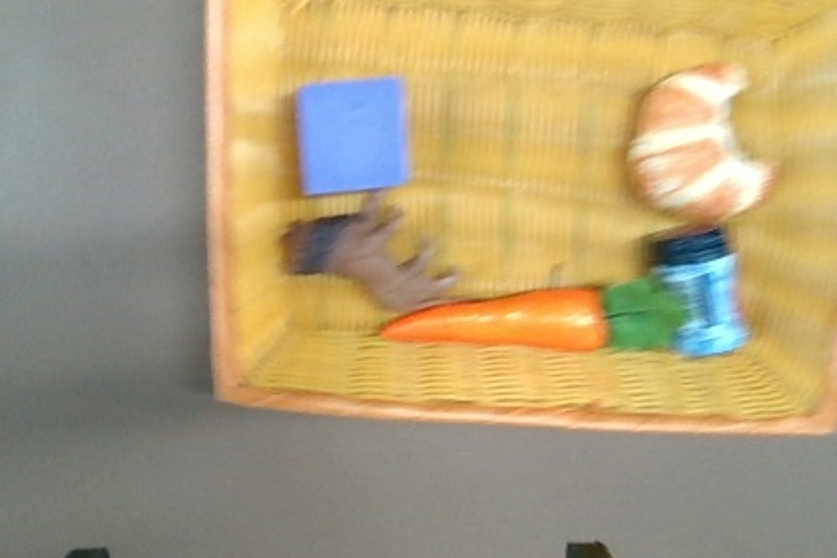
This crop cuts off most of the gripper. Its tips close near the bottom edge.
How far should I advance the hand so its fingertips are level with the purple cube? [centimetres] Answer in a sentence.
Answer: The forward offset of the purple cube from the gripper's fingertips along the gripper's axis is 29.0 cm.
